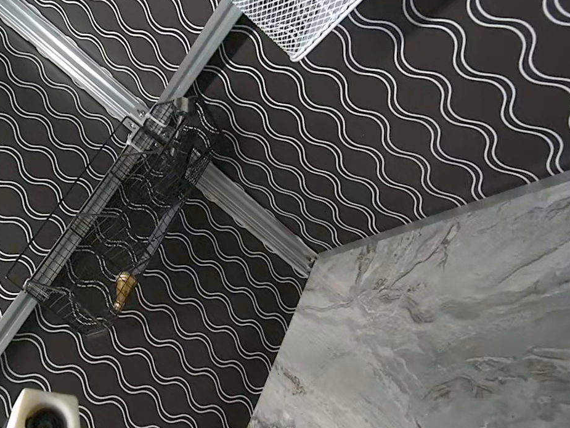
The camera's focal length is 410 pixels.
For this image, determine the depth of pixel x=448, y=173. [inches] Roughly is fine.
About 26 in
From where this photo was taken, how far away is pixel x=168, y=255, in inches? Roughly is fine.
About 28 in
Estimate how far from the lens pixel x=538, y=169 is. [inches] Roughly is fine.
About 24 in
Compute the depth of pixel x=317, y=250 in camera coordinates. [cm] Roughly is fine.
About 88 cm
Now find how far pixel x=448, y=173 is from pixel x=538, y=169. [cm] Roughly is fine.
About 9 cm
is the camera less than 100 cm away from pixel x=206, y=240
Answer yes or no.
Yes
